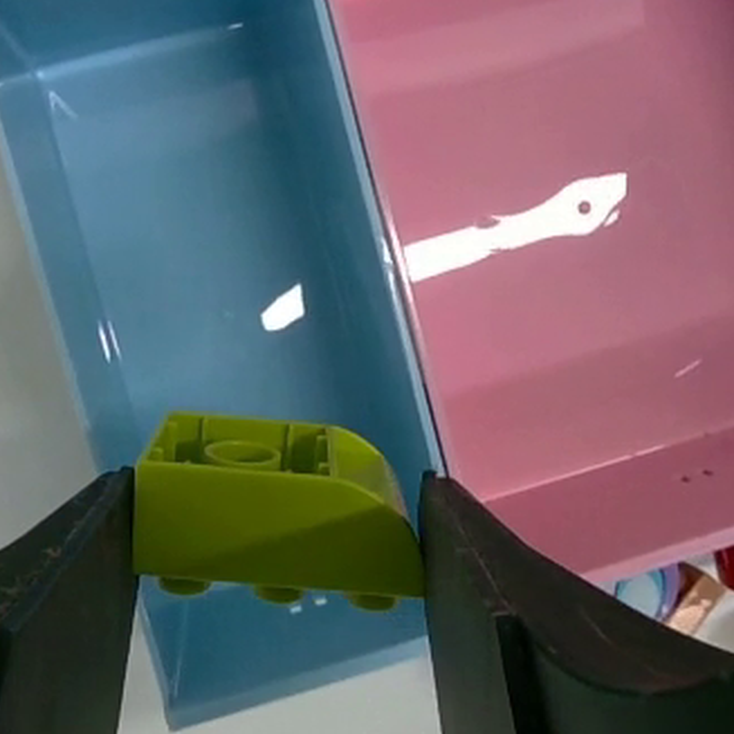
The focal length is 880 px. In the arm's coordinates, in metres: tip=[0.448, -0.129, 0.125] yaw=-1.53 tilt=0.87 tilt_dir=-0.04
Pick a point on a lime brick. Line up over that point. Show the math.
Lime brick: at (261, 546)
Spot straight below the gripper: (280, 494)
Error right in the picture ≈ -0.004 m
Error up in the picture ≈ -0.006 m
Picture right, in the arm's axes = (cos(yaw), sin(yaw)) = (cos(-1.53), sin(-1.53)) = (0.041, -0.999)
Picture up, in the arm's axes = (-sin(yaw), cos(yaw)) = (0.999, 0.041)
Move = error right × picture right + error up × picture up = -0.004 × (0.041, -0.999) + (-0.006) × (0.999, 0.041) = (-0.006, 0.004) m
Goal = tip + move = (0.448, -0.129) + (-0.006, 0.004) = (0.442, -0.125) m
Distance to move = √((-0.006)² + 0.004²) = 0.007 m
Lined up before moving (within 0.02 m)? 0.007 < 0.02, so yes
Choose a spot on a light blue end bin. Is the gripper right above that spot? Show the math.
Light blue end bin: at (185, 207)
Spot straight below the gripper: (280, 494)
Error right in the picture ≈ -0.021 m
Error up in the picture ≈ 0.069 m
Picture right, in the arm's axes = (cos(yaw), sin(yaw)) = (cos(-1.53), sin(-1.53)) = (0.041, -0.999)
Picture up, in the arm's axes = (-sin(yaw), cos(yaw)) = (0.999, 0.041)
Move = error right × picture right + error up × picture up = -0.021 × (0.041, -0.999) + 0.069 × (0.999, 0.041) = (0.068, 0.024) m
Goal = tip + move = (0.448, -0.129) + (0.068, 0.024) = (0.516, -0.105) m
Distance to move = √(0.068² + 0.024²) = 0.072 m
Lined up (within 0.02 m)? 0.072 ≥ 0.02, so no
